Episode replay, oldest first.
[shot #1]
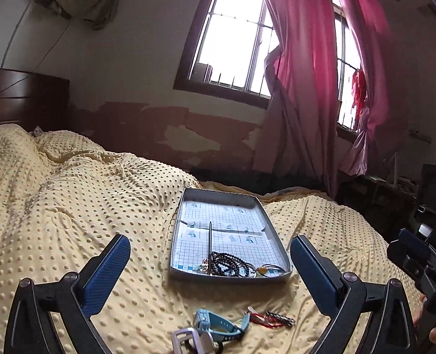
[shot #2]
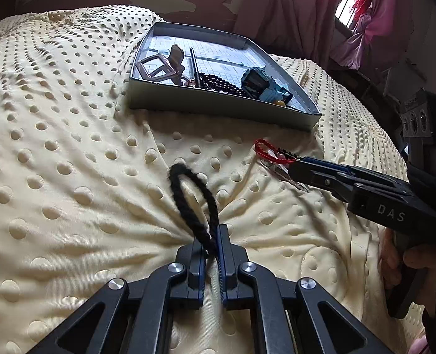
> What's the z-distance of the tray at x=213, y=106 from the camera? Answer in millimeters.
around 186 mm
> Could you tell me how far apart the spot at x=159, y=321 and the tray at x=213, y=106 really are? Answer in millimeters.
around 183 mm
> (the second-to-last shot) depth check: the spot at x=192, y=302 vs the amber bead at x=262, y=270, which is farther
the amber bead at x=262, y=270
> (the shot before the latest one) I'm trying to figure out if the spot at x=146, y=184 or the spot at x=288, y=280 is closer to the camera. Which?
the spot at x=288, y=280
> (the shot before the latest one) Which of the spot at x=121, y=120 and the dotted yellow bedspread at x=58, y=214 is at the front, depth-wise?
the dotted yellow bedspread at x=58, y=214
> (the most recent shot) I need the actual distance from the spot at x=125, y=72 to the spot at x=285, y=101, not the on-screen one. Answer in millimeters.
around 227 mm
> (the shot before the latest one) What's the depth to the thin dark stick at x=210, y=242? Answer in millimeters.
around 419 mm
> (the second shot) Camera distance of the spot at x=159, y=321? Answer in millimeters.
around 46 mm
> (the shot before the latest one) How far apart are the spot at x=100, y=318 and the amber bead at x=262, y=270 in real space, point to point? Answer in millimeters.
around 308 mm
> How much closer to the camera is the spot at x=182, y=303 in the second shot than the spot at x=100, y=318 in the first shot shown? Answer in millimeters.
97 mm
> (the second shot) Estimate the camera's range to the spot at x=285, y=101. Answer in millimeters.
around 260 mm
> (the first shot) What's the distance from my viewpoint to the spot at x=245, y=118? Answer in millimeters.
around 1232 mm
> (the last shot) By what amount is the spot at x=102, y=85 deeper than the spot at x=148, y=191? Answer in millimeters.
around 60 mm
